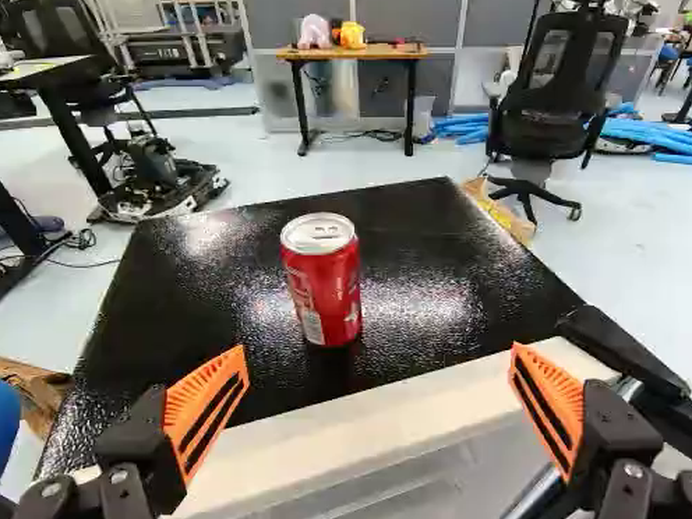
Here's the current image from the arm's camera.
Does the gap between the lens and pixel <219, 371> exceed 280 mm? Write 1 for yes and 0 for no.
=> 0
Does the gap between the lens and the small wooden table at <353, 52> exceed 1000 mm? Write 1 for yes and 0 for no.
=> 1
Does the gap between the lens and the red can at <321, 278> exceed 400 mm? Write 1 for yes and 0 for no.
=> 0
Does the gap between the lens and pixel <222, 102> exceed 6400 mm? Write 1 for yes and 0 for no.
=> 0
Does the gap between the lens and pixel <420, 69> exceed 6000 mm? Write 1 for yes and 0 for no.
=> 0
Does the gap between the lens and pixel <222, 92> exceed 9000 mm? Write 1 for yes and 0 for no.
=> 0
